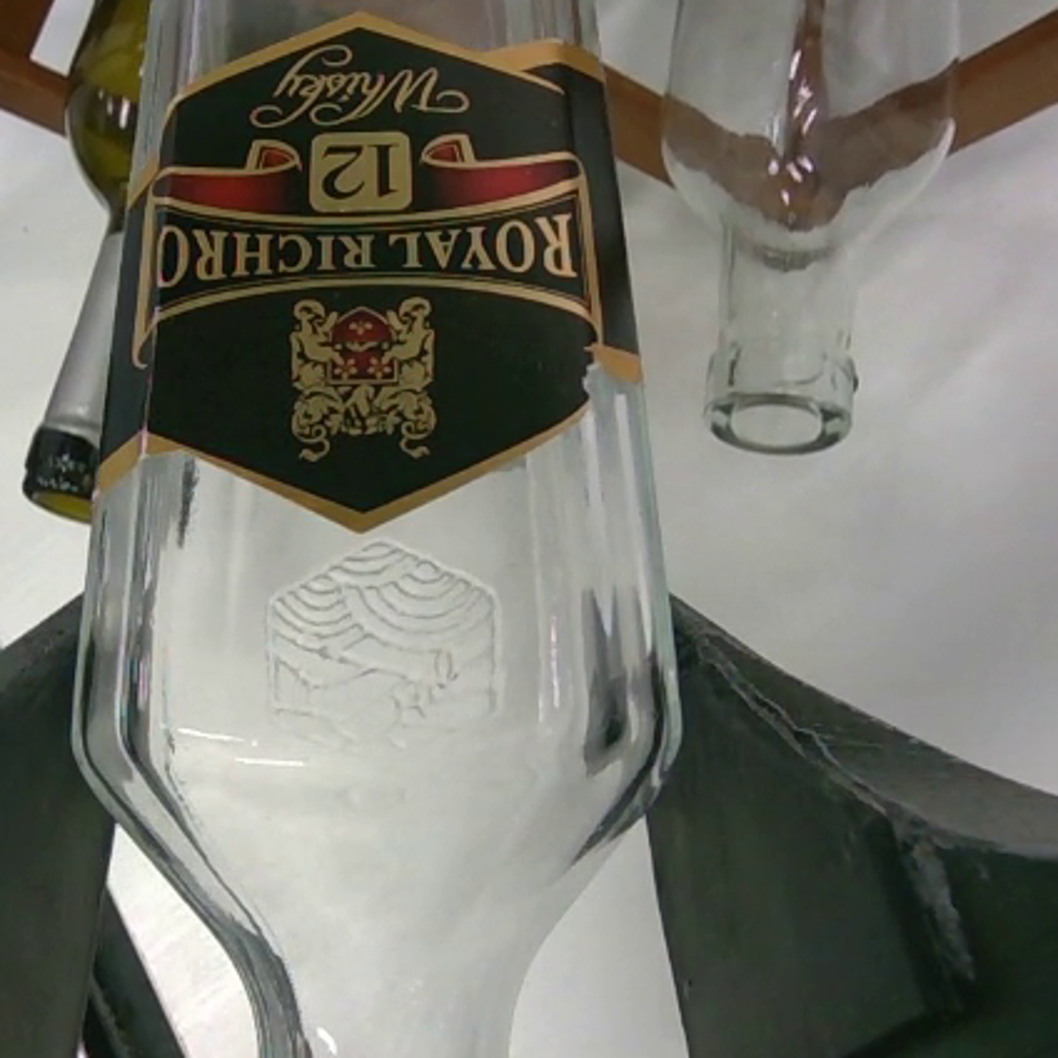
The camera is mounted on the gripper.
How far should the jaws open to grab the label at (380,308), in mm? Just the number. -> 60
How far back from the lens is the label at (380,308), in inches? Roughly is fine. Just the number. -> 5
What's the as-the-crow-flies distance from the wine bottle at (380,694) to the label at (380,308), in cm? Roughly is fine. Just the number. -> 4
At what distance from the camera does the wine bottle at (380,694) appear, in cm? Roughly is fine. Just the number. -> 11
